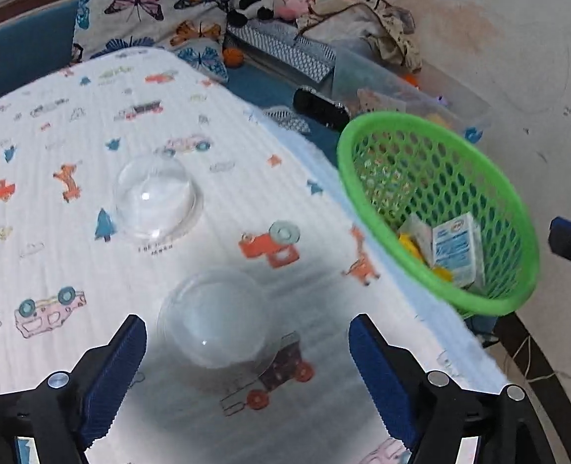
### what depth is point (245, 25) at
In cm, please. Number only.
102.3

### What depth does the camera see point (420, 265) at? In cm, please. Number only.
21.1

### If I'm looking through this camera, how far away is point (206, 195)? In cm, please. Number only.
22.0

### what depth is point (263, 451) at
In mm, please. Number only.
125

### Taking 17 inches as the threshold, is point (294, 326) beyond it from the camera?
no

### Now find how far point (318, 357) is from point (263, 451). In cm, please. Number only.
6.2

